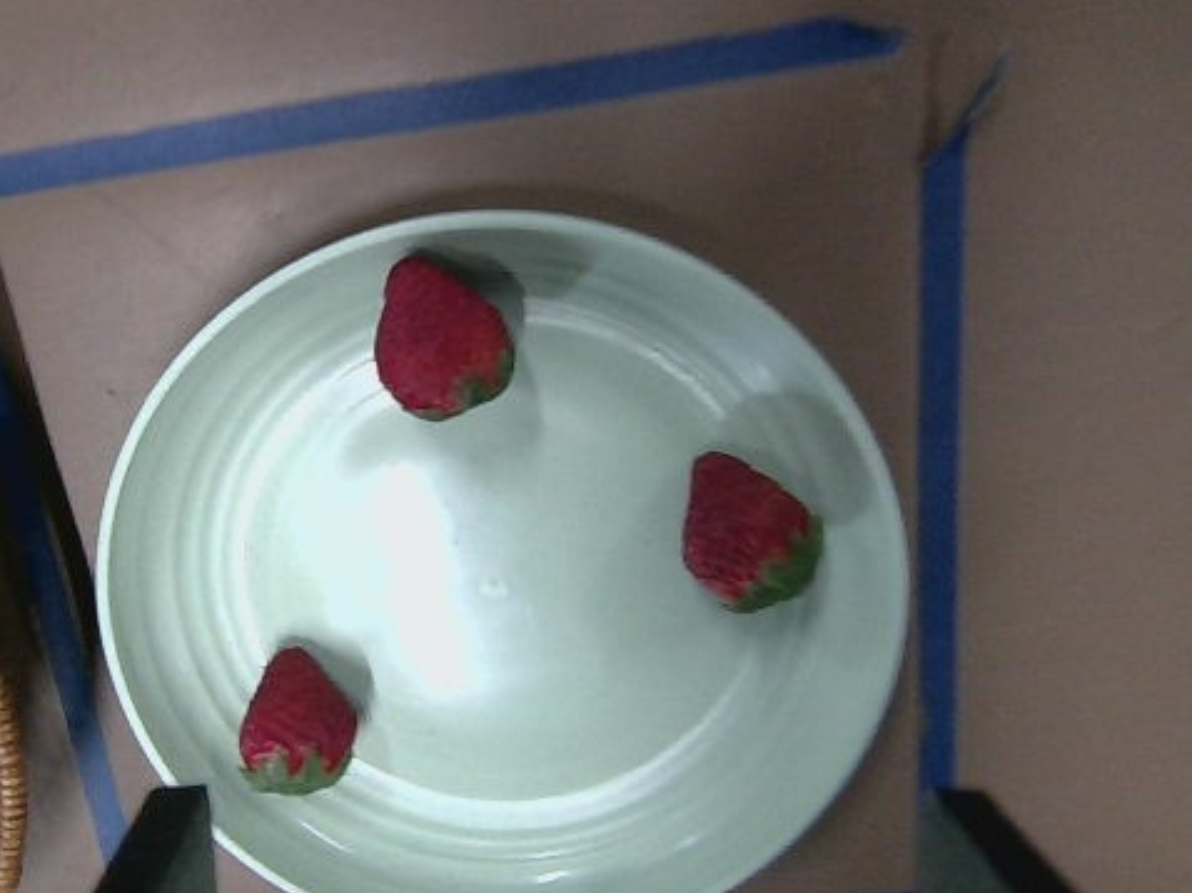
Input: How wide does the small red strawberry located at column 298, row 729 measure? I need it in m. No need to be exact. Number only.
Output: 0.03
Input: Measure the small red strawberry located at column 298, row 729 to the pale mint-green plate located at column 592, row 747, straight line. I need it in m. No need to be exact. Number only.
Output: 0.08
